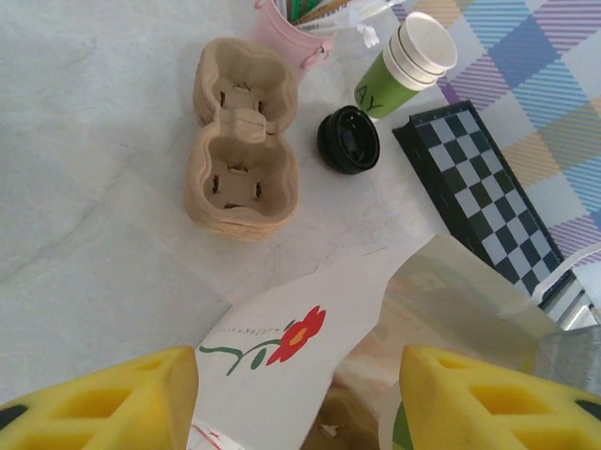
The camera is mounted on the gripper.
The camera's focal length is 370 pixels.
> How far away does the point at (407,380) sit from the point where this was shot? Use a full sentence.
The point at (407,380) has a depth from the camera of 89mm.
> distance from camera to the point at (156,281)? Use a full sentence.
From the look of it, the point at (156,281) is 360mm from the camera.
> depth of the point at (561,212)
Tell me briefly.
The point at (561,212) sits 684mm from the camera.
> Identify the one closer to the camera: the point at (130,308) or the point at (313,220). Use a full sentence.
From the camera's viewpoint, the closer of the point at (130,308) and the point at (313,220) is the point at (130,308).
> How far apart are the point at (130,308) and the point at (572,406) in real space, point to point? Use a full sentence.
Measured in 3D, the distance from the point at (130,308) to the point at (572,406) is 348mm.
